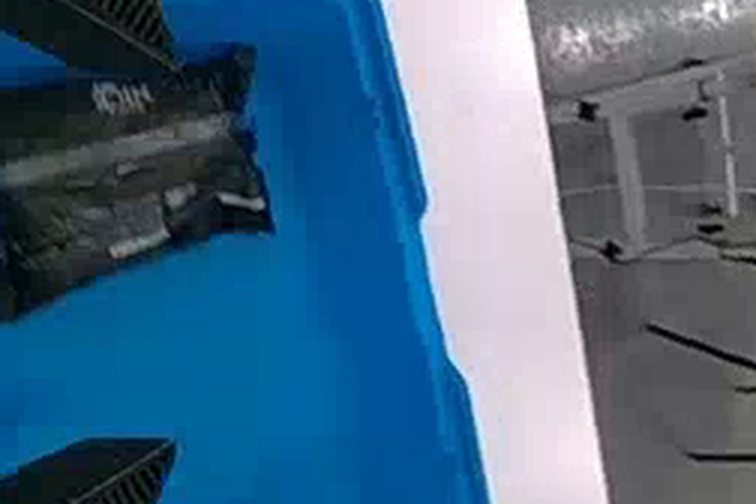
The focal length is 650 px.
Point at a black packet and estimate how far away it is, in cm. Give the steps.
Pixel: (106, 172)
Endpoints: (81, 82), (106, 275)
Size in the image = sqrt((106 - 81)^2 + (275 - 82)^2) = 195 px
True size ≈ 7.8 cm
Distance = focal length * true size / size in the image = 650 * 7.8 / 195 = 26.0 cm
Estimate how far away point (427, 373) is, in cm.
32.2
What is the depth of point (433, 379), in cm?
32.2
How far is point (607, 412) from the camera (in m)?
1.863
